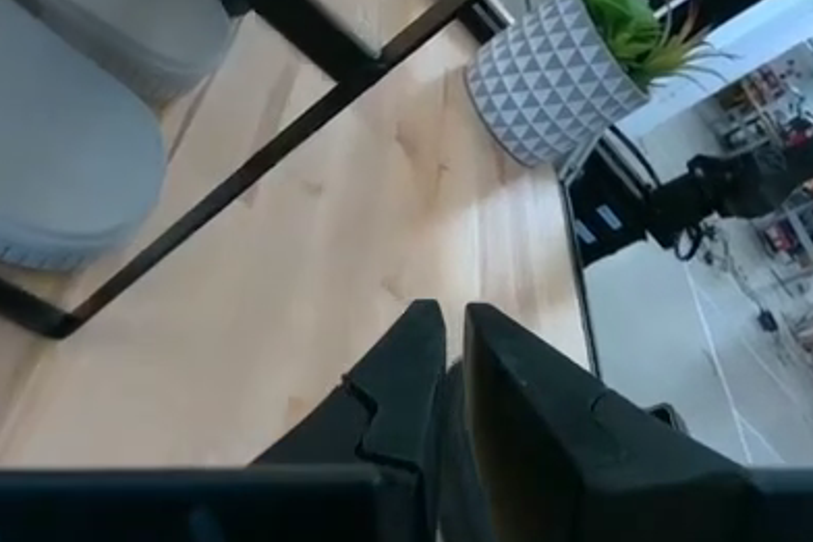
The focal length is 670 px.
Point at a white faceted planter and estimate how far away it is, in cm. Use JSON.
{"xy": [550, 88], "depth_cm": 55.2}
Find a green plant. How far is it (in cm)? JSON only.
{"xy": [662, 52], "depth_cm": 55.3}
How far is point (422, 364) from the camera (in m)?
0.080
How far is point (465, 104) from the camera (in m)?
0.572
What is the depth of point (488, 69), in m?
0.585
